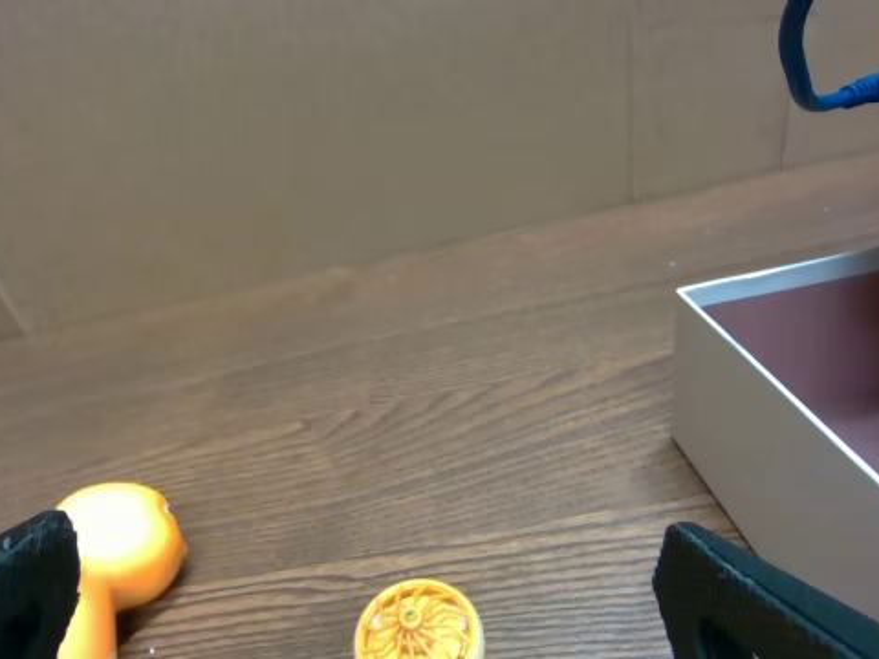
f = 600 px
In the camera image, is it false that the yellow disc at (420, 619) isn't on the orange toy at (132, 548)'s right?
Yes.
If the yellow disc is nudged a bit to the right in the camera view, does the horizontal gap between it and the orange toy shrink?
No.
